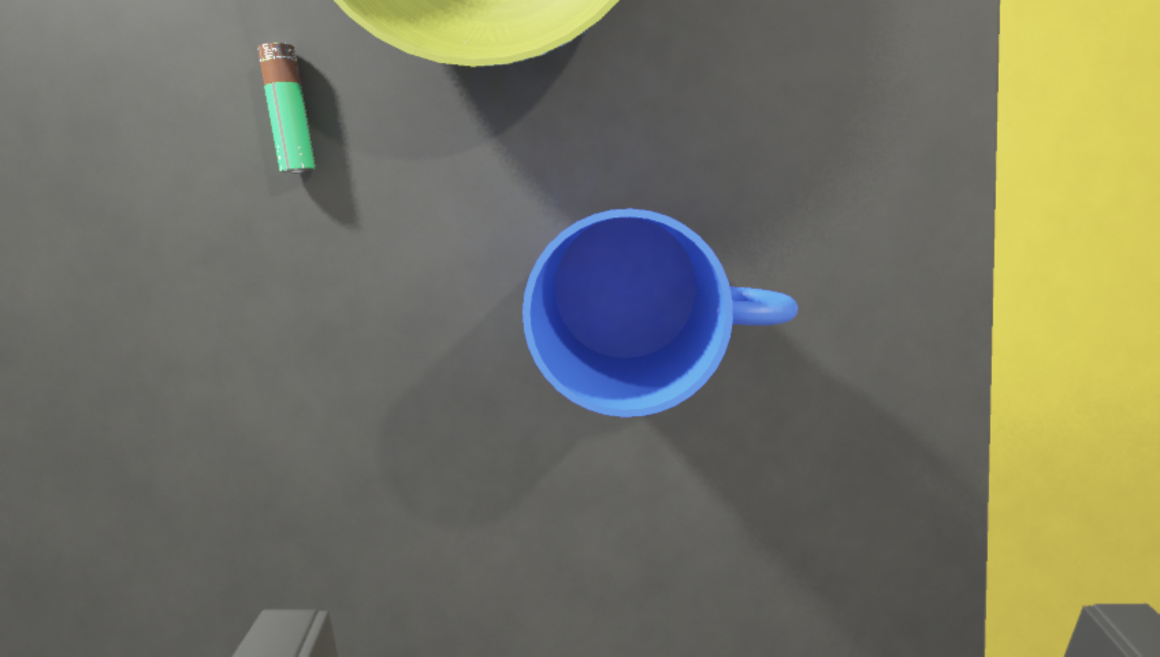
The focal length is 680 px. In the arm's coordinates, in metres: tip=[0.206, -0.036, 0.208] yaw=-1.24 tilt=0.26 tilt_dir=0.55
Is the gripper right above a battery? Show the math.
Battery: pixel (286, 107)
Where the gripper would land: (640, 325)
Gap right in the image ≈ -0.187 m
Gap up in the image ≈ 0.119 m
Image right, in the arm's axes = (cos(yaw), sin(yaw)) = (cos(-1.24), sin(-1.24)) = (0.325, -0.946)
Image up, in the arm's axes = (-sin(yaw), cos(yaw)) = (0.946, 0.325)
Move = gap right · image right + gap up · image up = -0.187 · (0.325, -0.946) + 0.119 · (0.946, 0.325) = (0.052, 0.216) m
Goal = tip + move = (0.206, -0.036) + (0.052, 0.216) = (0.258, 0.180) m
Distance to move = √(0.052² + 0.216²) = 0.222 m
Lined up (within 0.02 m)? 0.222 ≥ 0.02, so no
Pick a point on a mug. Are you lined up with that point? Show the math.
Mug: pixel (635, 312)
Where the gripper would land: (640, 325)
Gap right in the image ≈ -0.003 m
Gap up in the image ≈ 0.007 m
Image right, in the arm's axes = (cos(yaw), sin(yaw)) = (cos(-1.24), sin(-1.24)) = (0.325, -0.946)
Image up, in the arm's axes = (-sin(yaw), cos(yaw)) = (0.946, 0.325)
Move = gap right · image right + gap up · image up = -0.003 · (0.325, -0.946) + 0.007 · (0.946, 0.325) = (0.006, 0.005) m
Goal = tip + move = (0.206, -0.036) + (0.006, 0.005) = (0.212, -0.031) m
Distance to move = √(0.006² + 0.005²) = 0.008 m
Lined up (within 0.02 m)? 0.008 < 0.02, so yes
